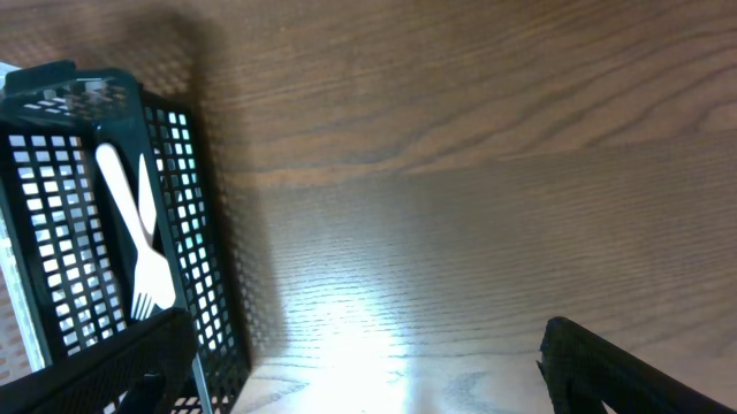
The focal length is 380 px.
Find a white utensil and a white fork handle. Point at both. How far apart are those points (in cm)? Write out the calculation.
White utensil: pixel (152, 285), depth ≈ 33.8 cm
White fork handle: pixel (106, 154), depth ≈ 33.3 cm
Difference in the image plane ≈ 12.5 cm
Depth difference = 33.8 - 33.3 = 0.5 cm
Straight-line distance = √(difference in the image plane² + depth difference²) = √(12.5² + 0.5²) = 12.5 cm
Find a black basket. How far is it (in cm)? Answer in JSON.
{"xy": [73, 109], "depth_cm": 29.1}
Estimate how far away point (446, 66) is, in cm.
29.5
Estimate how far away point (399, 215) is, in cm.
31.6
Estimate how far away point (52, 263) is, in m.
0.295
